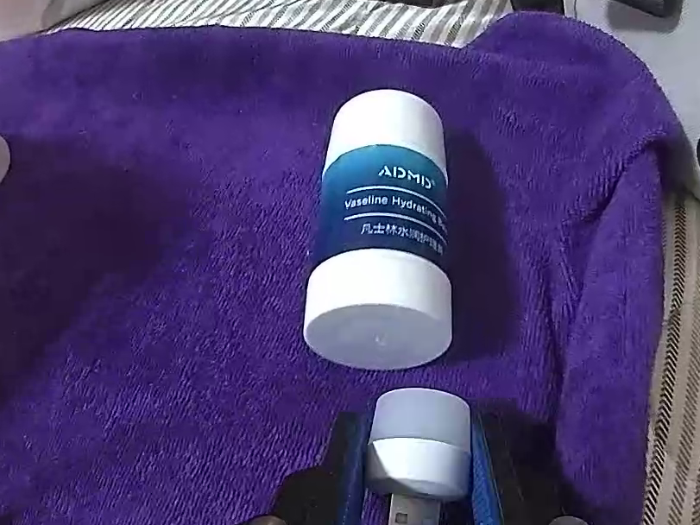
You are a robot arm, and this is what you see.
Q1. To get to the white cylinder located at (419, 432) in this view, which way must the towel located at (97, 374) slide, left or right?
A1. Right.

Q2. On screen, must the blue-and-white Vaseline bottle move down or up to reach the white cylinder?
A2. Down.

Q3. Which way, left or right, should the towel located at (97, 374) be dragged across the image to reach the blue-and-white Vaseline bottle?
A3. Right.

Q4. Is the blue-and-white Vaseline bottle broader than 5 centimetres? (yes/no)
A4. No.

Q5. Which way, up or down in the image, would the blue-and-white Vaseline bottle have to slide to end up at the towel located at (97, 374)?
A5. Down.

